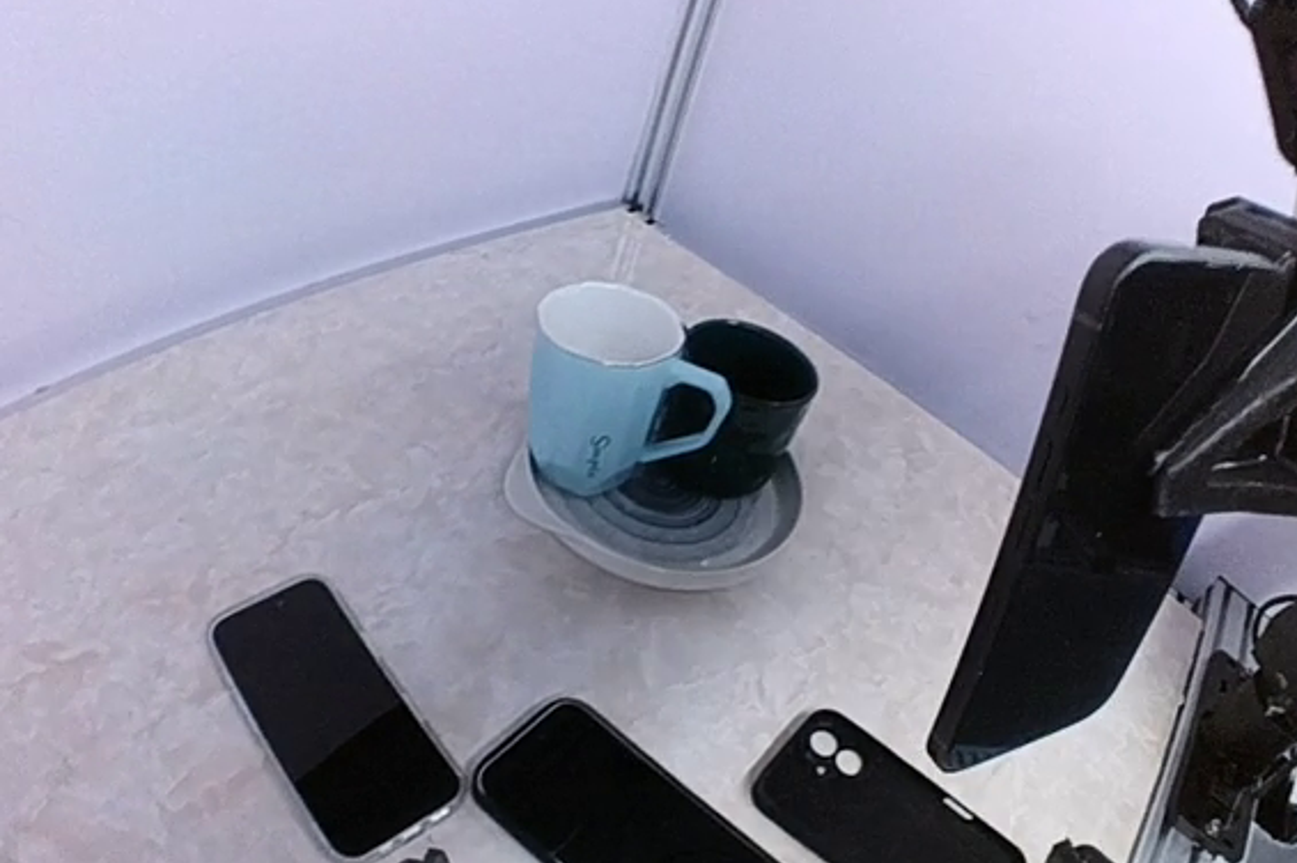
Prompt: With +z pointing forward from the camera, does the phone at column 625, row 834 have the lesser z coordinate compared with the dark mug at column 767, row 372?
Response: Yes.

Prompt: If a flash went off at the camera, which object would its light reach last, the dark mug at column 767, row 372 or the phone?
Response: The dark mug.

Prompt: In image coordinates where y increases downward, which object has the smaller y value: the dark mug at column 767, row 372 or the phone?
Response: The dark mug.

